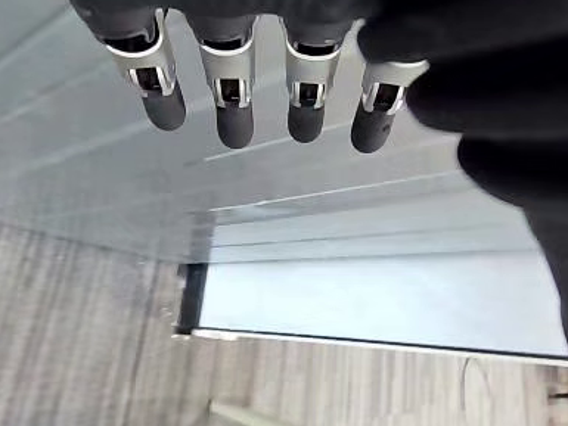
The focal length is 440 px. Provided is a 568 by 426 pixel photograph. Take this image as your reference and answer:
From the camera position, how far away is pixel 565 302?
111mm

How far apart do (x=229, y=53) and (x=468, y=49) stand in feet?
0.284

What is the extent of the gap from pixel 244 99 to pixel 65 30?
0.432ft

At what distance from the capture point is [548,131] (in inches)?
2.40

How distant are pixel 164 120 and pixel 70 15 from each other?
0.099m

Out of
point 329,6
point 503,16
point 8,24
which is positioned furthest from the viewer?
point 8,24

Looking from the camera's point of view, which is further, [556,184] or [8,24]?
[8,24]

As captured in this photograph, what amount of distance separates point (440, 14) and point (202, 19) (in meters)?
0.064

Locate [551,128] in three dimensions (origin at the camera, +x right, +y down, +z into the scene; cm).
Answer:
(3.8, -1.2, 6.0)

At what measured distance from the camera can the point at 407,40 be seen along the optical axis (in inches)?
2.65

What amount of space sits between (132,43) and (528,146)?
0.096 m

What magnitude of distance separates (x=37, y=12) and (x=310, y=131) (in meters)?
0.152

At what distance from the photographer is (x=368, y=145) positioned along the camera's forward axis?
6.33 inches

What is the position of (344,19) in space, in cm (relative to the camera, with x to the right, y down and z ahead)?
(1.1, -3.6, 8.1)

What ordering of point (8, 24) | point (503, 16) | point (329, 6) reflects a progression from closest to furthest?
1. point (503, 16)
2. point (329, 6)
3. point (8, 24)

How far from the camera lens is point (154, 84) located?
14.4 centimetres

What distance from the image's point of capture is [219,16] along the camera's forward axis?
0.321 ft

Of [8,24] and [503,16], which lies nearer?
[503,16]

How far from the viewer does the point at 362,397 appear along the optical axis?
3.851 ft

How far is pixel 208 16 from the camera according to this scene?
0.330 feet

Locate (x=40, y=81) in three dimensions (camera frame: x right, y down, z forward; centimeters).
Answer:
(-14.9, -8.1, 28.2)

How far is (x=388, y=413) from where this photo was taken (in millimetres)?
1291
